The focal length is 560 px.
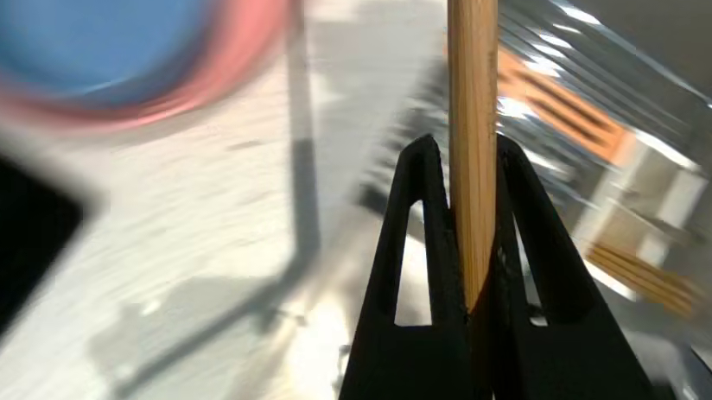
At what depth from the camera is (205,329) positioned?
0.932 ft

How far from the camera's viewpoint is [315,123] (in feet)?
0.977

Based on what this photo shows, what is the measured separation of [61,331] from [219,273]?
0.257ft

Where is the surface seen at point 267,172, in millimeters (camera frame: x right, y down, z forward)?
(-45, -14, 295)

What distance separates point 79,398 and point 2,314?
5.6 centimetres

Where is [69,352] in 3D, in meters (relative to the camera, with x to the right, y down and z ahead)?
(-0.136, 0.073, 0.285)

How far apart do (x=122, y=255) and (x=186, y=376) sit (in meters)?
0.067

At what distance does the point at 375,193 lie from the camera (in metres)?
0.291

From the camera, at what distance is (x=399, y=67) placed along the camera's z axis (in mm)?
301

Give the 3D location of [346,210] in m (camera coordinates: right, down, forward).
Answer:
(-0.004, 0.005, 0.291)

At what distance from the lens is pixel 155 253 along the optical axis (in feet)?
0.954

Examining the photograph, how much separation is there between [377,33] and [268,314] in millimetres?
158

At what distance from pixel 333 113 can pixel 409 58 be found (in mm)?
51

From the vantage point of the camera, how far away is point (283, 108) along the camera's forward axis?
299 mm

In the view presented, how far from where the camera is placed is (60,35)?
0.955 ft

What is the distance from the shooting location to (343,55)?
30.2 centimetres

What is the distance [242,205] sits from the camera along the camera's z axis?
0.961 feet
